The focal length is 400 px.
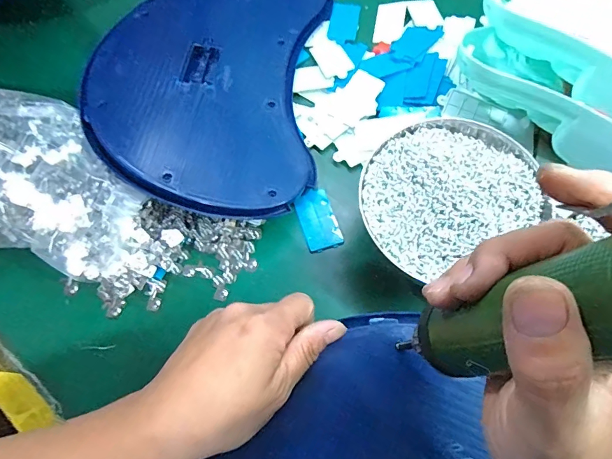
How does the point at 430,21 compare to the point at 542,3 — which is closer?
the point at 542,3

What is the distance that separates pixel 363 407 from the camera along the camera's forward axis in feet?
0.870

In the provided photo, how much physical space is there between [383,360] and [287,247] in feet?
0.476

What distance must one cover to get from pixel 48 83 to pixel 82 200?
1.131 ft

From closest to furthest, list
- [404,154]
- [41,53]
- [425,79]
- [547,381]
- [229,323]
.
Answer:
1. [547,381]
2. [229,323]
3. [404,154]
4. [425,79]
5. [41,53]

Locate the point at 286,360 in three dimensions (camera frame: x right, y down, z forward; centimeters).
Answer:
(-1.2, 8.0, 24.8)

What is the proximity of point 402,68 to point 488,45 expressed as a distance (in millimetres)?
86

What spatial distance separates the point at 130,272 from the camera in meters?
0.355

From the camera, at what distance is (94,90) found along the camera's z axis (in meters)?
0.403

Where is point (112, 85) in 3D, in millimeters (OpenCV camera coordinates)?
(-187, -139, 405)

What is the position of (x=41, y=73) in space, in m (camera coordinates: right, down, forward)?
(-0.363, -0.214, 0.582)

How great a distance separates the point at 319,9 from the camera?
18.60 inches

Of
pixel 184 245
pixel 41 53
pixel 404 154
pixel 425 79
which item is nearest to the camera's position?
pixel 404 154

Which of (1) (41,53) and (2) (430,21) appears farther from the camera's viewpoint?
(1) (41,53)

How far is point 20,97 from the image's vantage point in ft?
1.297

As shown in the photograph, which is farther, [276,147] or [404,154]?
[276,147]

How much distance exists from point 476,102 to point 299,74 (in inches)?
7.31

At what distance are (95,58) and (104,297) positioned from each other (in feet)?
0.792

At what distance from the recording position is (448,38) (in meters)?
0.435

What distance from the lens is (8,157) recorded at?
0.362 meters

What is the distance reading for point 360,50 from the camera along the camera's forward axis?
0.445 meters

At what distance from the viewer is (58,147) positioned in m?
0.373
